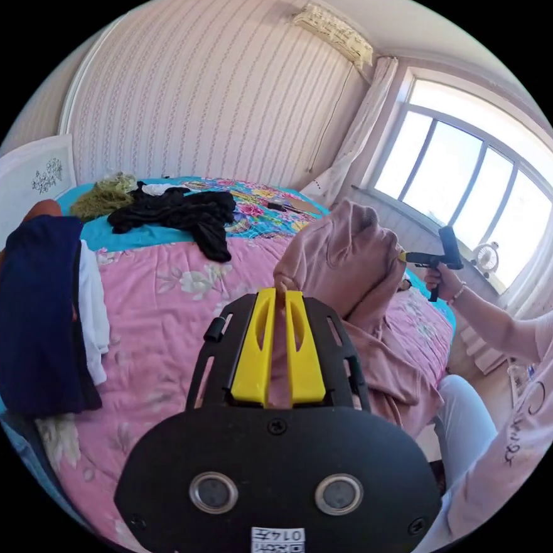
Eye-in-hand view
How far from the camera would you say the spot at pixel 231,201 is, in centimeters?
87
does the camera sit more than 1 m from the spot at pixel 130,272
no
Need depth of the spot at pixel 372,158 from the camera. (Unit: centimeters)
173
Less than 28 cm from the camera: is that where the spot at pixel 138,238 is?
no
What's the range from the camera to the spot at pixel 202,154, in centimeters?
138
